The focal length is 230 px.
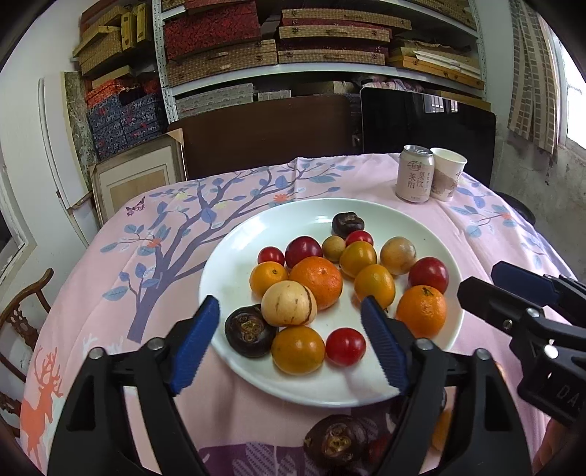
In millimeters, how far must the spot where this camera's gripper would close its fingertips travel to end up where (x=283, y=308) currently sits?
16

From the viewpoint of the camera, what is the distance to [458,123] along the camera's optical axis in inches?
33.08

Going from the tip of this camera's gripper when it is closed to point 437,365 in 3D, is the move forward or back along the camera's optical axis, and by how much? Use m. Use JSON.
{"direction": "back", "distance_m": 0.076}

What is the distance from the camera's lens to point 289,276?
0.620ft

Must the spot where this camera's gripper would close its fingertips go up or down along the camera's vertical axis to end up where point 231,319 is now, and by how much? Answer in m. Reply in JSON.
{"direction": "down", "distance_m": 0.026}

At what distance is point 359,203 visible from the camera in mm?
289

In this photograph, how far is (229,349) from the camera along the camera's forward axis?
0.148 m

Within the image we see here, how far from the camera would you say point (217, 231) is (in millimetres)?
317

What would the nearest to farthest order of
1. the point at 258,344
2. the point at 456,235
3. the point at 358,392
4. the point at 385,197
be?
the point at 358,392 < the point at 258,344 < the point at 456,235 < the point at 385,197

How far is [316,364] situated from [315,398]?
28 millimetres

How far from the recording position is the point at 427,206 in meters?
0.328

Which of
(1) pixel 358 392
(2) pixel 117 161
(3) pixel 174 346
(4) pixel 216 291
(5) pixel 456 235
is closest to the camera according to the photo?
(3) pixel 174 346

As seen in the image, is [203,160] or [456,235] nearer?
[456,235]

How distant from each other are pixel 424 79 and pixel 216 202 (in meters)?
1.252

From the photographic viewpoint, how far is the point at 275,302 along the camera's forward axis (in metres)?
0.146

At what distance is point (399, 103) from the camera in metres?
0.808

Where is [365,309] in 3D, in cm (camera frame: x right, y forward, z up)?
(3.9, 10.6, -3.5)

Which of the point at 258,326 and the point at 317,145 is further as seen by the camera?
the point at 317,145

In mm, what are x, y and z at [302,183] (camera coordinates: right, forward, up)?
(25, 415, 109)

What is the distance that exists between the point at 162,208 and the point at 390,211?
1.344 ft

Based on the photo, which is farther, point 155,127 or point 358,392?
point 155,127

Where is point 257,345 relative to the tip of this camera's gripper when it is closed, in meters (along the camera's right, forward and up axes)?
(-0.023, 0.021, -0.041)

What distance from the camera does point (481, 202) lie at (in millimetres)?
306

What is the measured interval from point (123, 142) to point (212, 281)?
1.296 metres

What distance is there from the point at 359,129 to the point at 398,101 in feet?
0.823

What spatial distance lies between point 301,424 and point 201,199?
0.400 m

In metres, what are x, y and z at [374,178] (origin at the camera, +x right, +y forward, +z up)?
(0.172, 0.417, 0.126)
